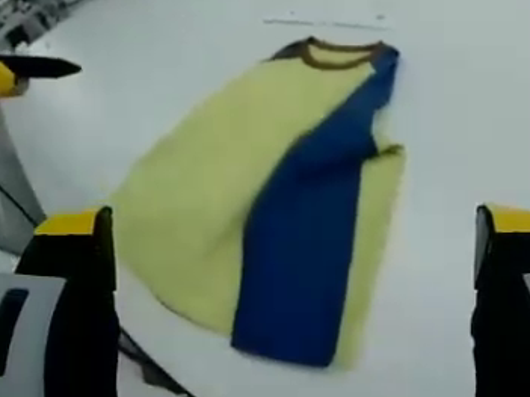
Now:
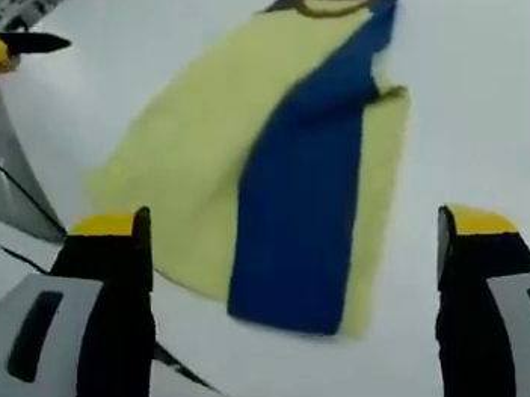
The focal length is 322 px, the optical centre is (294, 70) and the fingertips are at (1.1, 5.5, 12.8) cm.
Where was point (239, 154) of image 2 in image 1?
[245, 201]
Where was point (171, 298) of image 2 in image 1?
[177, 330]
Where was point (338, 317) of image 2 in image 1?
[332, 350]
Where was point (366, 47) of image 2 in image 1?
[367, 103]
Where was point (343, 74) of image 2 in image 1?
[345, 129]
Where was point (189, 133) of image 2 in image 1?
[197, 176]
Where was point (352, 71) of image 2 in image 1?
[354, 127]
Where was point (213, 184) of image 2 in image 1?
[220, 227]
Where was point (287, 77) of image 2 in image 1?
[293, 127]
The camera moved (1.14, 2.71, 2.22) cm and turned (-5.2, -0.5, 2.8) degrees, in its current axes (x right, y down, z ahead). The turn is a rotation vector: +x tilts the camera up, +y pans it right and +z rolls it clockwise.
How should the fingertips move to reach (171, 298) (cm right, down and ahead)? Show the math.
Match in image 1: (177, 330)
Lens distortion: large, but it has little effect on this depth
Without the rotation = (177, 330) rotated by (5.2, 0.5, -2.8) degrees = (199, 289)
Disparity in x = 199 - 171 = 28 px
Pixels from centre = 199 - 294 = -95 px
Depth = (focal length * move right - pixels from centre * move ahead) / disparity = (322 * 1.14 - (-95) * 2.22) / 28 = (367.08 - (-210.9)) / 28 = 577.98 / 28 = 20.6 cm
Right of the camera ~ -10.3 cm
Down from the camera ~ 19.2 cm
From the fingertips = (right, down, depth) - fingertips = (-10.3, 19.2, 20.6) - (1.1, 5.5, 12.8) = (-11.4, 13.7, 7.8) cm
If I closed now, would that point be between the fingertips? no
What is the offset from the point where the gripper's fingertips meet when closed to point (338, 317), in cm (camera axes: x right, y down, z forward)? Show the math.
Match in image 1: (332, 350)
Lens distortion: too large to triangulate
Depth ~ 16.8 cm
Right of the camera ~ 3.0 cm
Down from the camera ~ 16.7 cm
From the fingertips = (right, down, depth) - fingertips = (3.0, 16.7, 16.8) - (1.1, 5.5, 12.8) = (1.9, 11.2, 4.0) cm
If I closed now, would that point be between the fingertips? no
